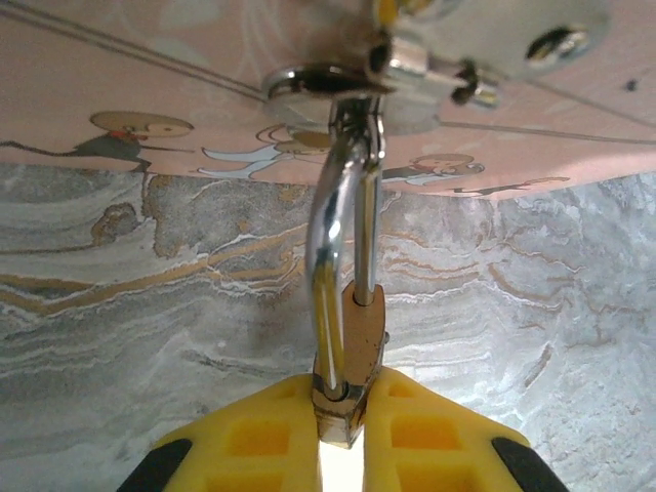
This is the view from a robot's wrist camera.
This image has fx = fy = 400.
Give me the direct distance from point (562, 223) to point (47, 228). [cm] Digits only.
19.8
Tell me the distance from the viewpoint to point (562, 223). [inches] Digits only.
7.4
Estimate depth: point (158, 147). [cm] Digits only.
7.0
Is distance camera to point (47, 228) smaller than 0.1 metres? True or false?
true
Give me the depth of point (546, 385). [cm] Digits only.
16.9
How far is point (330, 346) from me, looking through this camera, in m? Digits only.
0.066
